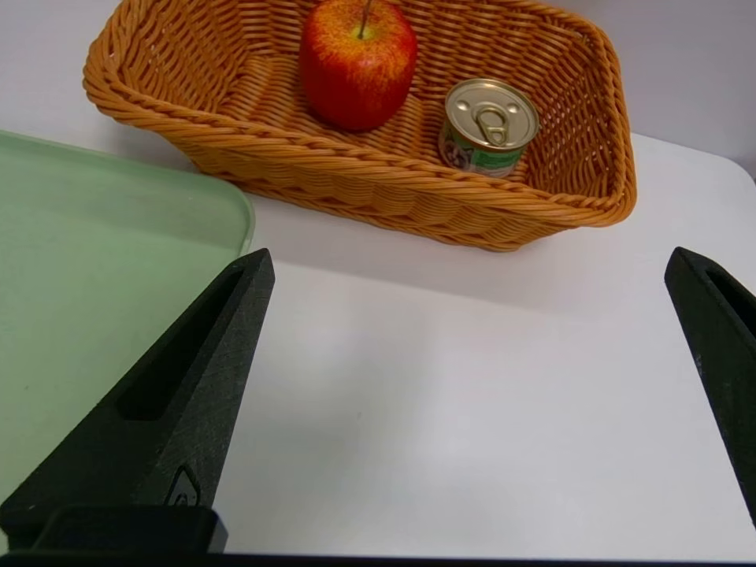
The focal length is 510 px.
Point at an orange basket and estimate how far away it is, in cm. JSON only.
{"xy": [190, 69], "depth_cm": 32.0}
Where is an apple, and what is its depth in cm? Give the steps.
Pixel: (358, 38)
Edges: (299, 65), (415, 65)
Apparent size = 415 - 299 = 116 px
Actual size ≈ 7.4 cm
Depth = focal length · actual size / apparent size = 510 · 7.4 / 116 = 32.5 cm
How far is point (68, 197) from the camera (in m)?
0.302
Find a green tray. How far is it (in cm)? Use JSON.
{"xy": [75, 239], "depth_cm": 28.9}
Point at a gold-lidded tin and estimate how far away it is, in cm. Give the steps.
Pixel: (491, 124)
Edges: (447, 118), (533, 137)
Apparent size = √((533 - 447)² + (137 - 118)²) = 88 px
Actual size ≈ 6.0 cm
Depth = focal length · actual size / apparent size = 510 · 6.0 / 88 = 34.8 cm
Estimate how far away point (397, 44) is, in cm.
32.1
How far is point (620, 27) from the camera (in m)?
0.385
